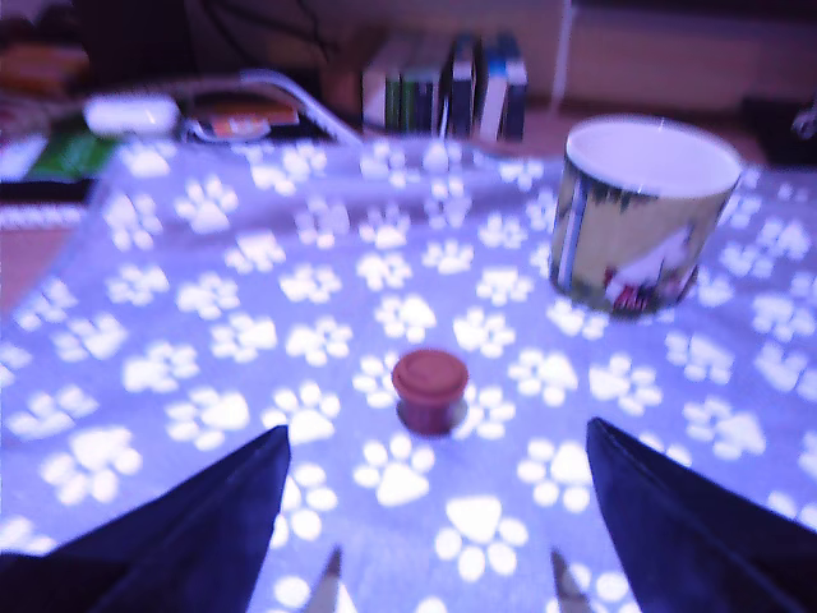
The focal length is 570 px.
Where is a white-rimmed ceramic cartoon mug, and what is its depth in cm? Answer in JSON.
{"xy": [641, 215], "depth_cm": 26.6}
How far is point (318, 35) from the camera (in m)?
0.582
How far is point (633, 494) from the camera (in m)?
0.102
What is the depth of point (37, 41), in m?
0.513
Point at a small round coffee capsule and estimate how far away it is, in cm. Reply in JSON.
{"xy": [429, 387], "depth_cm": 22.5}
